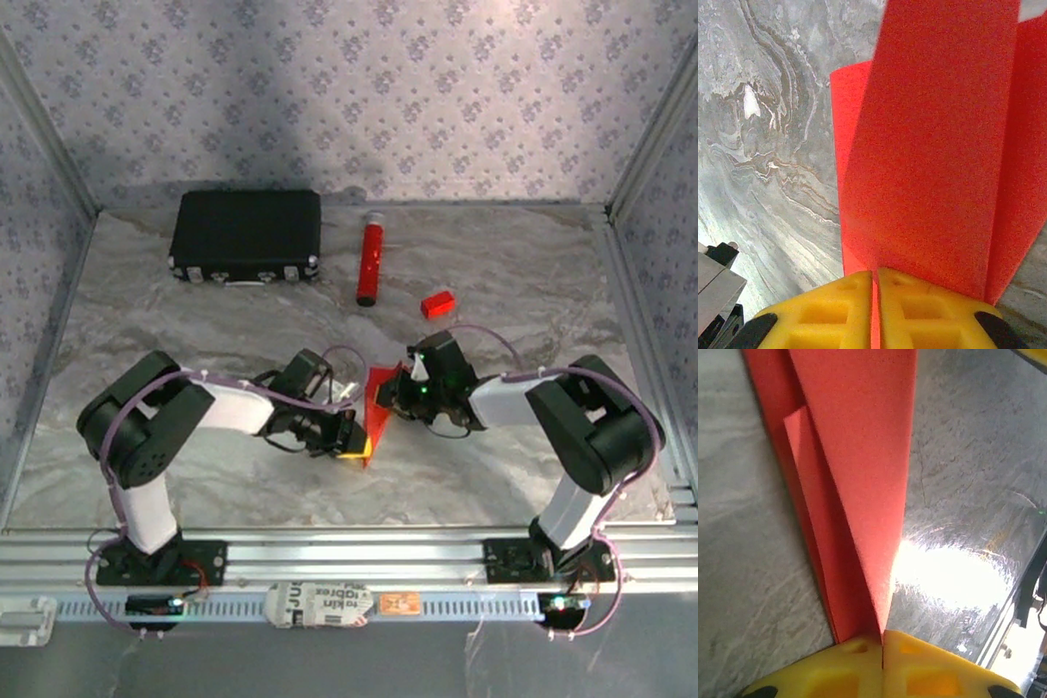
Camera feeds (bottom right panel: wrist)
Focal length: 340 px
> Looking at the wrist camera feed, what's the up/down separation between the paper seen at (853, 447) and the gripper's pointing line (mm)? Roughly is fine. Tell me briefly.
Shift 57 millimetres up to line up.
